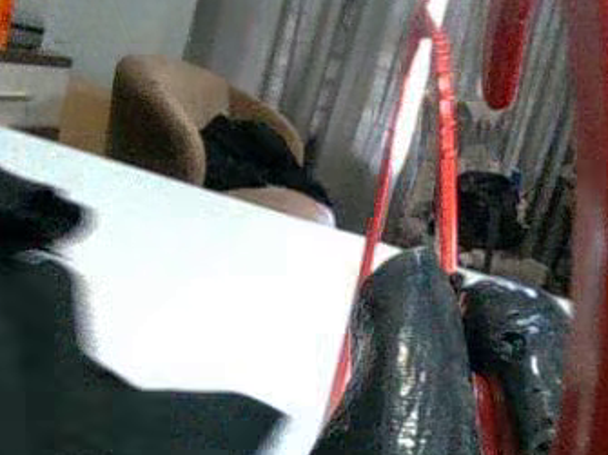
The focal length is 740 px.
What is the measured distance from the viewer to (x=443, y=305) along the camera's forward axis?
0.074 meters

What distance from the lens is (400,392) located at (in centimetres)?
6.4

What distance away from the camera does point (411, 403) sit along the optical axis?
6.3 cm

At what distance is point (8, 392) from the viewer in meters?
0.245

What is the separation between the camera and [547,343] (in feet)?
0.231

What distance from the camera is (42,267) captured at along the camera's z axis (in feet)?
1.196

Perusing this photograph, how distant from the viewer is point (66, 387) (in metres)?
0.282

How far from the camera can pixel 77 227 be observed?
0.413 m

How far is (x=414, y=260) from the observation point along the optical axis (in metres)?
0.086
